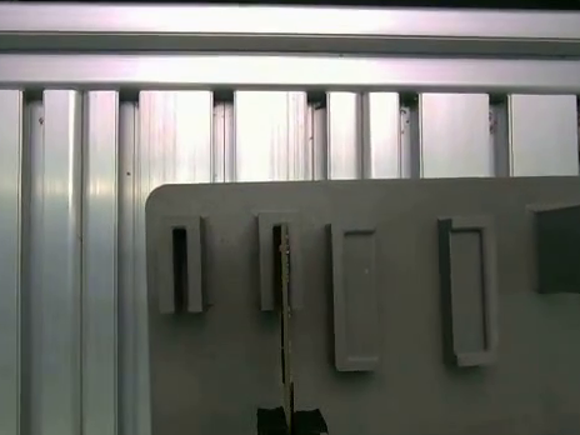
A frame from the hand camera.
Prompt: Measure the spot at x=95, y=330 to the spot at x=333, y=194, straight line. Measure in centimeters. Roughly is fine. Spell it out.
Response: Eleven centimetres

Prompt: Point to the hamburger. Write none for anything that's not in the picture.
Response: none

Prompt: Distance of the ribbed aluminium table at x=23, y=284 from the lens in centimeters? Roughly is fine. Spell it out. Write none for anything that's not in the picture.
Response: Twenty centimetres

